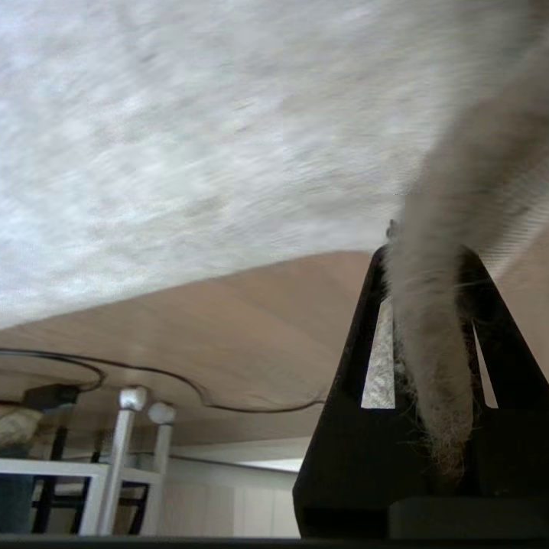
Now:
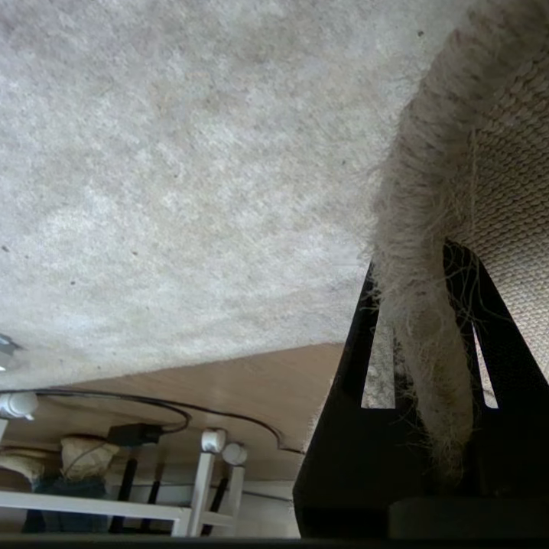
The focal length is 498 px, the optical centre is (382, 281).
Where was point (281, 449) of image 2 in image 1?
[207, 406]
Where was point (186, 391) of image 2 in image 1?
[90, 343]
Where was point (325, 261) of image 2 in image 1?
[173, 179]
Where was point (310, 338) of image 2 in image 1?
[190, 272]
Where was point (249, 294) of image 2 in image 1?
[112, 221]
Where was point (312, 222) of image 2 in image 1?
[143, 132]
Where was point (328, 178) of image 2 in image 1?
[141, 77]
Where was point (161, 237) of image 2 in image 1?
out of view
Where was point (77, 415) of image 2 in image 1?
out of view
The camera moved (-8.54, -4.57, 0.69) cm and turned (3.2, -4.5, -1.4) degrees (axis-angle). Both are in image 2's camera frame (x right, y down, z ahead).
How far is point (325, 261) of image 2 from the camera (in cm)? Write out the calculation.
In image 1: (173, 179)
Lens distortion: small
Corrected for the turn = (173, 179) rotated by (-3.2, 4.5, 1.4) degrees = (222, 206)
Parallax in x = 222 - 325 = -103 px
Pixels from centre = 222 - 382 = -160 px
Depth = (focal length * move right - pixels from centre * move ahead) / parallax = (498 * (-8.54) - (-160) * 0.69) / (-103) = (-4252.92 - (-110.4)) / (-103) = -4142.52 / (-103) = 40.2 cm
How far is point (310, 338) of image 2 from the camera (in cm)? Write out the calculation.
In image 1: (190, 272)
Lens distortion: small
Corrected for the turn = (190, 272) rotated by (-3.2, 4.5, 1.4) degrees = (234, 296)
Parallax in x = 234 - 310 = -76 px
Pixels from centre = 234 - 382 = -148 px
Depth = (focal length * move right - pixels from centre * move ahead) / parallax = (498 * (-8.54) - (-148) * 0.69) / (-76) = (-4252.92 - (-102.12)) / (-76) = -4150.8 / (-76) = 54.6 cm
